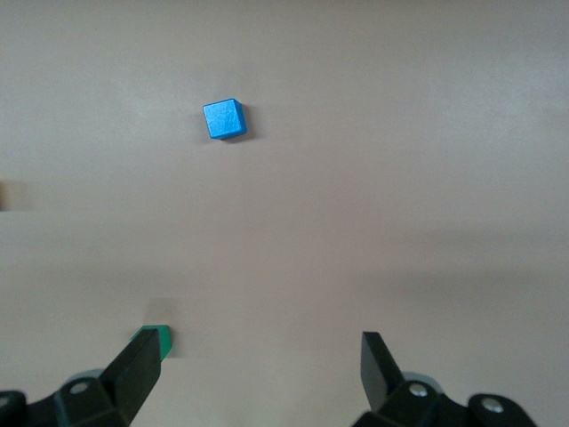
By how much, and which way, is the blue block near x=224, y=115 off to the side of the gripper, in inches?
Left: 3.0 inches.

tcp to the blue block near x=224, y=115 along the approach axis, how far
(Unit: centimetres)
36.2 centimetres.

